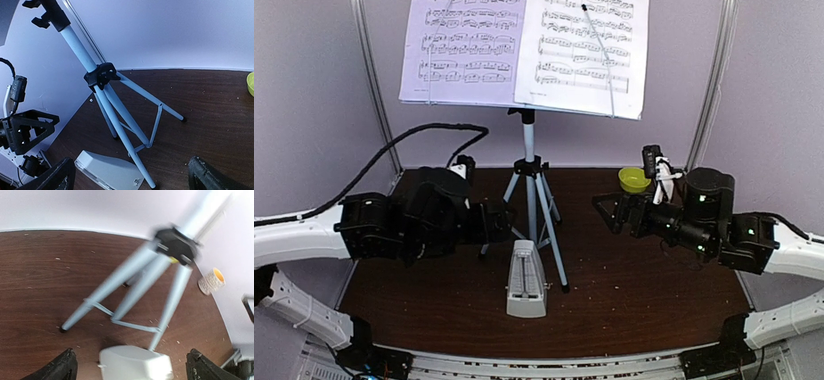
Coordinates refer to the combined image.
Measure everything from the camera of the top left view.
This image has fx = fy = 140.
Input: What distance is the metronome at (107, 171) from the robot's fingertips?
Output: 196 millimetres
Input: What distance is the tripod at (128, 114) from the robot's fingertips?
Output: 203 millimetres
